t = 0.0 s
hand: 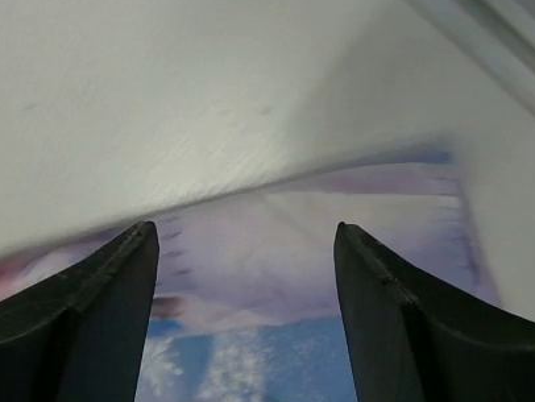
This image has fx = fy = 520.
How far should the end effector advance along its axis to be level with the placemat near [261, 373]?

0.8 inches

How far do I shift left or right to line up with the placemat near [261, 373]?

Right 0.4 inches

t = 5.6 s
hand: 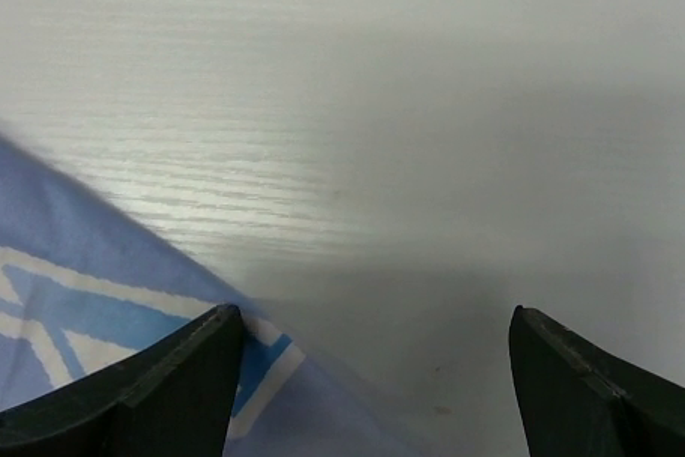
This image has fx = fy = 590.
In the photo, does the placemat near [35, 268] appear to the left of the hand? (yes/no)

Yes

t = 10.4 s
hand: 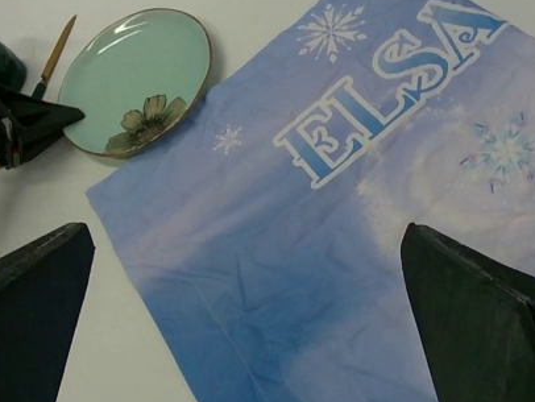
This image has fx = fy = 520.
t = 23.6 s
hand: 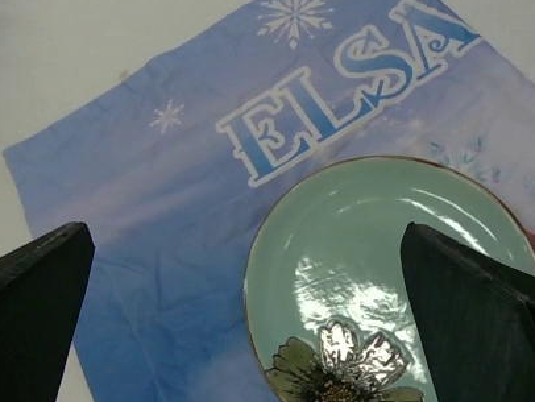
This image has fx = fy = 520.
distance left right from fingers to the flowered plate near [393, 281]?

Right 4.1 inches

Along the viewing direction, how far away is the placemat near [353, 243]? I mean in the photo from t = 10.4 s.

16.4 inches

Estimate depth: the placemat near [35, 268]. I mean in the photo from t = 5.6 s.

5.8 inches

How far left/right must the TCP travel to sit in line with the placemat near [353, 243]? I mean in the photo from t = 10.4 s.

Right 3.5 inches

